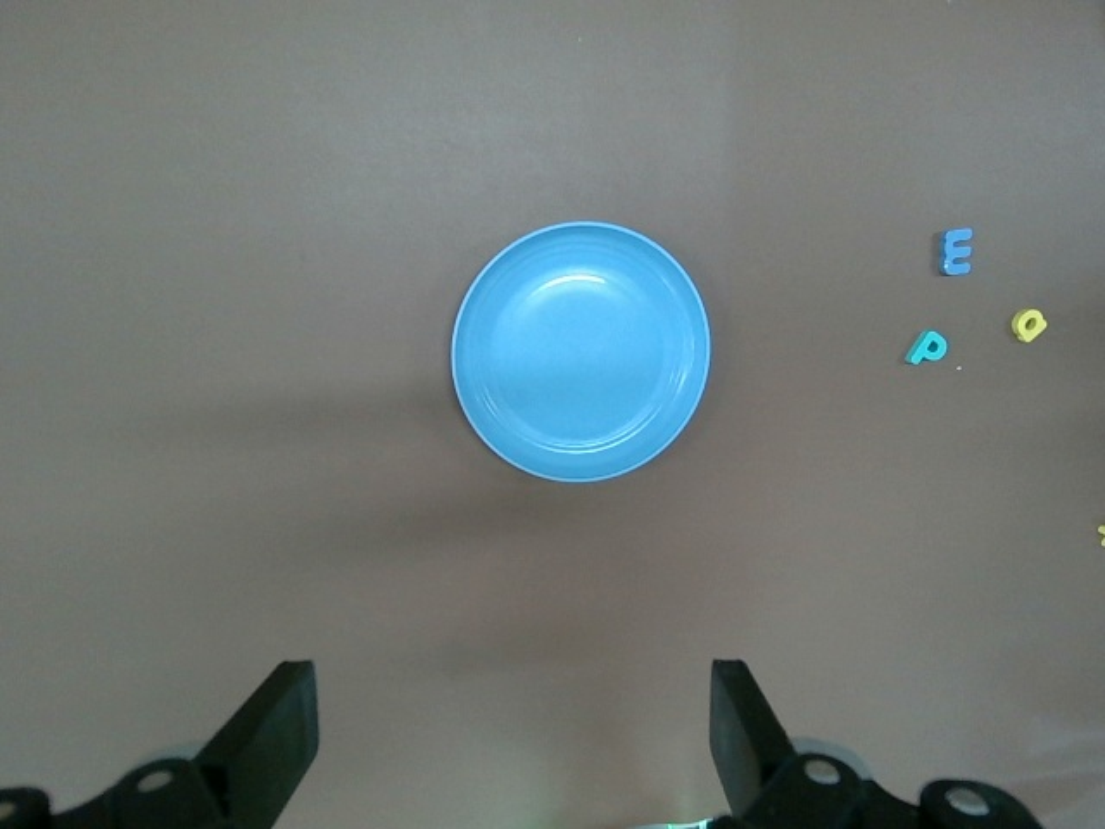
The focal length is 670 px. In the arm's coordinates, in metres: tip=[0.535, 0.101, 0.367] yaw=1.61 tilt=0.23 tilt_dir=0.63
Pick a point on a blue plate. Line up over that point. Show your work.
Blue plate: pixel (580, 335)
Where the gripper would land: (483, 375)
Gap right in the picture ~ 0.077 m
Gap up in the picture ~ 0.027 m
Picture right, in the arm's axes = (cos(yaw), sin(yaw)) = (cos(1.61), sin(1.61)) = (-0.039, 0.999)
Picture up, in the arm's axes = (-sin(yaw), cos(yaw)) = (-0.999, -0.039)
Move = gap right * picture right + gap up * picture up = 0.077 * (-0.039, 0.999) + 0.027 * (-0.999, -0.039) = (-0.030, 0.076) m
New position = tip + move = (0.535, 0.101) + (-0.030, 0.076) = (0.505, 0.177) m
Distance to move = sqrt((-0.030)**2 + 0.076**2) = 0.082 m
Lined up before the move (within 0.02 m)? 0.082 >= 0.02, so no
